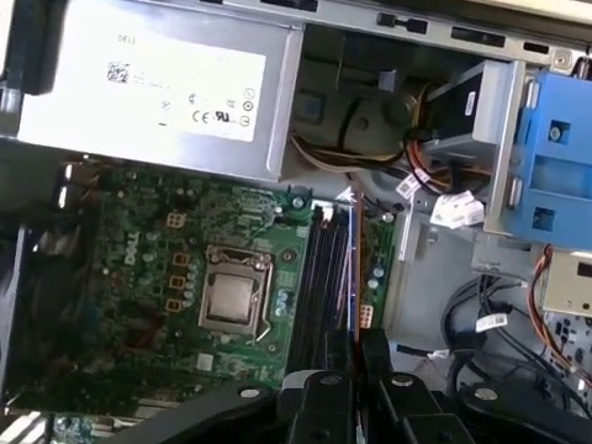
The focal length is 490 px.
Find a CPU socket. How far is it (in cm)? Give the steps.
Location: (237, 281)
Edges: (228, 331), (241, 250)
Span in the image = √((241 - 228)² + (331 - 250)²) = 82 px
Actual span ≈ 6.5 cm
Depth = focal length × actual span / span in the image = 490 × 6.5 / 82 = 38.8 cm
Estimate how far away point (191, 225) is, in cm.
38.2
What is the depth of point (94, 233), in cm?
32.7
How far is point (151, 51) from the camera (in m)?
0.236
